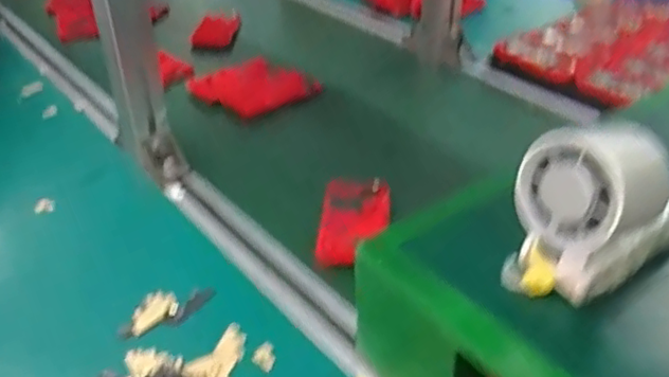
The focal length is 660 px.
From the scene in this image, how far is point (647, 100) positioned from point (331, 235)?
1.073 feet

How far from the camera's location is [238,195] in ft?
2.714

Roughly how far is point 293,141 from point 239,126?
0.069 meters

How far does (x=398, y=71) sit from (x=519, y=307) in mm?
589

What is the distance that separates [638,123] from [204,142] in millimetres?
493

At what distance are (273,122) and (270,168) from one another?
5.8 centimetres

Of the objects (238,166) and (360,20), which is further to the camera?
(360,20)

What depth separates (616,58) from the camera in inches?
33.55

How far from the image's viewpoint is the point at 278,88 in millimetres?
827

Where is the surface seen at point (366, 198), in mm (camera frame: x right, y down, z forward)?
(31, 10, 641)

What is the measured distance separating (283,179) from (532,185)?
493 millimetres

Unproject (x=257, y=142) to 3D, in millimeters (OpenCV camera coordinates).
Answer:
(-95, -57, 815)

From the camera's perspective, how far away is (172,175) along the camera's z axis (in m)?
0.675

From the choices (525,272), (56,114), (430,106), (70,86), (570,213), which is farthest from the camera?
(70,86)

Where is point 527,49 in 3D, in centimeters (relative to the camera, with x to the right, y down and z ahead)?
(25.0, -18.0, 85.7)

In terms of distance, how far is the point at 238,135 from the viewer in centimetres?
81.6

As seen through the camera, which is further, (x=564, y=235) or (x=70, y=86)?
(x=70, y=86)

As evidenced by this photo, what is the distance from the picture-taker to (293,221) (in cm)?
84.2

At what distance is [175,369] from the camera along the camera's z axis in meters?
0.480

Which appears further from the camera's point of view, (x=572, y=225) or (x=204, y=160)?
(x=204, y=160)

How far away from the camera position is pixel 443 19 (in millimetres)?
882

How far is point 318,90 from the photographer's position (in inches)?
32.42

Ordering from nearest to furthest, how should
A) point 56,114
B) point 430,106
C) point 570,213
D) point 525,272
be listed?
point 570,213
point 525,272
point 56,114
point 430,106
